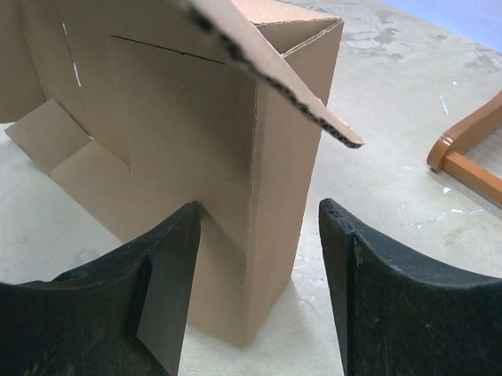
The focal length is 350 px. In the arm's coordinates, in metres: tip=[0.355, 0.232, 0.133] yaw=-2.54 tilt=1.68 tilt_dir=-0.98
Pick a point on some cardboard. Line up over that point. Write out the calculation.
Cardboard: pixel (147, 82)
Where the gripper would land: (254, 204)
Offset right in the picture ≈ -0.040 m
Offset up in the picture ≈ 0.031 m
Picture right, in the arm's axes = (cos(yaw), sin(yaw)) = (cos(-2.54), sin(-2.54)) = (-0.824, -0.566)
Picture up, in the arm's axes = (-sin(yaw), cos(yaw)) = (0.566, -0.824)
Move = offset right * picture right + offset up * picture up = -0.040 * (-0.824, -0.566) + 0.031 * (0.566, -0.824) = (0.051, -0.003) m
Goal = tip + move = (0.355, 0.232) + (0.051, -0.003) = (0.406, 0.229) m
Distance to move = sqrt(0.051^2 + (-0.003)^2) = 0.051 m
Lined up already (within 0.02 m)? 0.051 >= 0.02, so no
